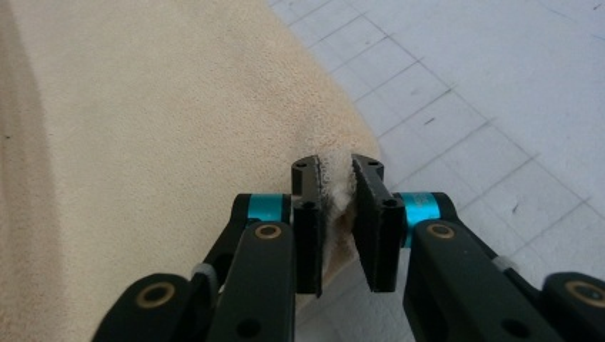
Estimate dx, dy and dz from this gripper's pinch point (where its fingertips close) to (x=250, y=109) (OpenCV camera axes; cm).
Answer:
(-2.9, -3.0, 0.6)

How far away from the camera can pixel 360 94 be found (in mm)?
129

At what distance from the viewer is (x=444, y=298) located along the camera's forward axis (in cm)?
5.3

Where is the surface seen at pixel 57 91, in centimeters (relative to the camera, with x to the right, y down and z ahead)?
(-12.9, -4.2, 16.2)

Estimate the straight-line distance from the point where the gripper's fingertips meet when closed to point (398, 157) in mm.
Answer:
29

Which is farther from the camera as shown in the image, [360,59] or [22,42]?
[22,42]

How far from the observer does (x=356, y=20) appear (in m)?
0.15

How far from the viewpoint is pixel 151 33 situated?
16.4 cm

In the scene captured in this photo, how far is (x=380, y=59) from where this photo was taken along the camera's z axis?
0.14 meters

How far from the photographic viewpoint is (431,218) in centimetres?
7.5

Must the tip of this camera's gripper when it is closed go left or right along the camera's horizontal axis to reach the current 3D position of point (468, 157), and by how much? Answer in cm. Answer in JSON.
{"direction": "right", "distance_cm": 5.1}

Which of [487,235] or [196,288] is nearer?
[196,288]

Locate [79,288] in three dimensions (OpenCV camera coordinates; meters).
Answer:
(-0.083, 0.044, 0.115)

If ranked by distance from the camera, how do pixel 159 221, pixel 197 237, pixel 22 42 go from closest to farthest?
pixel 197 237 → pixel 159 221 → pixel 22 42

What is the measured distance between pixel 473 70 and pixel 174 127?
12.2 centimetres

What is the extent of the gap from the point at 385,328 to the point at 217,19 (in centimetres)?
15.3

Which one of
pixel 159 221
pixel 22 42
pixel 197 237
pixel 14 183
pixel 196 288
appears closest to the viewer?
pixel 196 288

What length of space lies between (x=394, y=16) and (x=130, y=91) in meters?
0.13

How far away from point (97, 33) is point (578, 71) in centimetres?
23.3

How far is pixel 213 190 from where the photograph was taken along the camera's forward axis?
10.2cm

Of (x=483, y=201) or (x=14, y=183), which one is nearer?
(x=483, y=201)

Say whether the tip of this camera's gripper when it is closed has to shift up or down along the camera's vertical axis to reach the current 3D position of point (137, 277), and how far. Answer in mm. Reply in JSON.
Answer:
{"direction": "down", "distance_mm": 28}

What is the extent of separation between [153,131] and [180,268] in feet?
0.20

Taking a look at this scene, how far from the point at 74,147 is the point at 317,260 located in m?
0.13

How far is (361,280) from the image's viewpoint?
93mm

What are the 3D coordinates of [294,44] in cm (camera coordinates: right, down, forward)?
(-0.3, -5.4, 13.3)

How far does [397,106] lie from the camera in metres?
0.12
